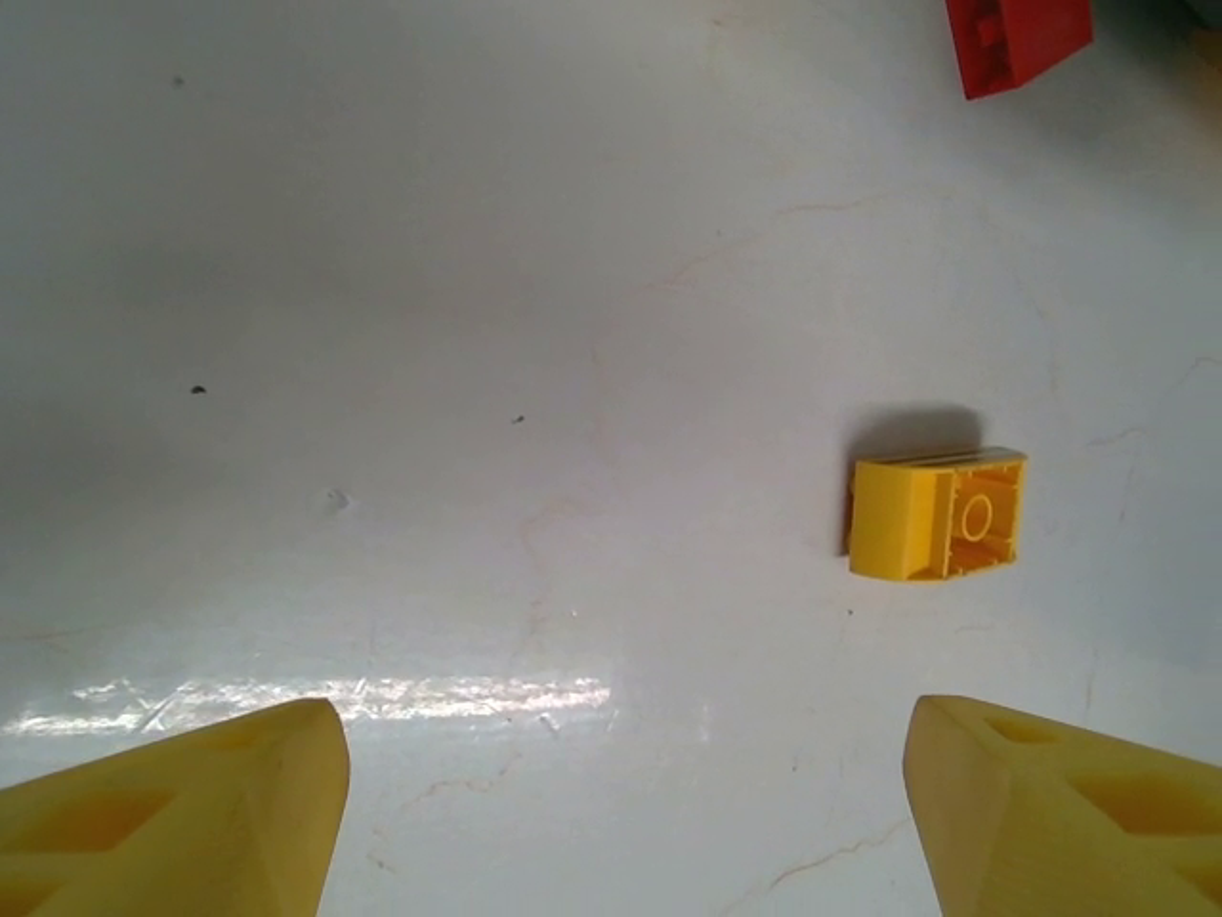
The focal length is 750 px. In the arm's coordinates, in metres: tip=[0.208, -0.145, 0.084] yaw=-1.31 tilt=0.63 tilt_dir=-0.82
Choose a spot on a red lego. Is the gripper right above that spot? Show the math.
Red lego: pixel (1016, 39)
Spot straight below the gripper: (435, 585)
Error right in the picture: about 0.156 m
Error up in the picture: about 0.123 m
Picture right, in the arm's axes = (cos(yaw), sin(yaw)) = (cos(-1.31), sin(-1.31)) = (0.258, -0.966)
Picture up, in the arm's axes = (-sin(yaw), cos(yaw)) = (0.966, 0.258)
Move = error right * picture right + error up * picture up = 0.156 * (0.258, -0.966) + 0.123 * (0.966, 0.258) = (0.159, -0.119) m
Target = tip + move = (0.208, -0.145) + (0.159, -0.119) = (0.367, -0.264) m
Distance to move = sqrt(0.159^2 + (-0.119)^2) = 0.199 m
Lined up (within 0.02 m)? 0.199 >= 0.02, so no
